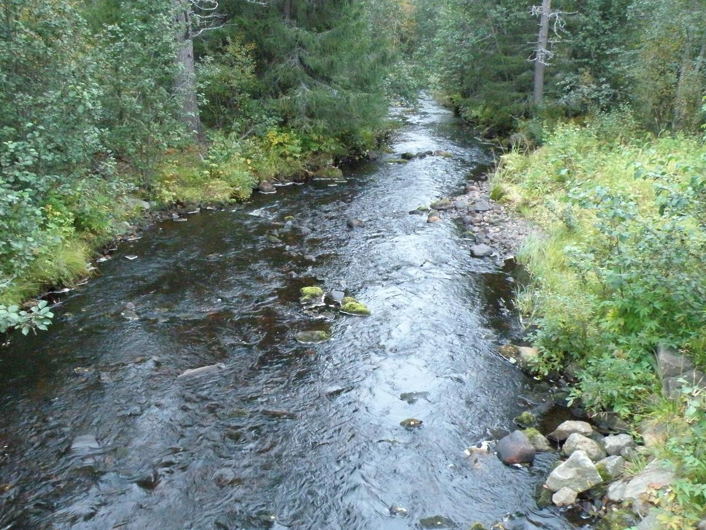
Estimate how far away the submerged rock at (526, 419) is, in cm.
632.0
